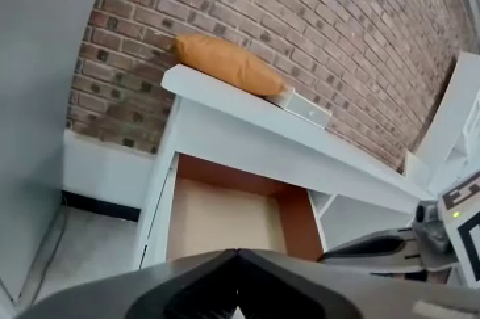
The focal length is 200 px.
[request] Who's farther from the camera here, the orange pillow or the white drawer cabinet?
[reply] The orange pillow
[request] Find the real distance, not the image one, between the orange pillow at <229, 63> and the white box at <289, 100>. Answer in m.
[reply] 0.245 m
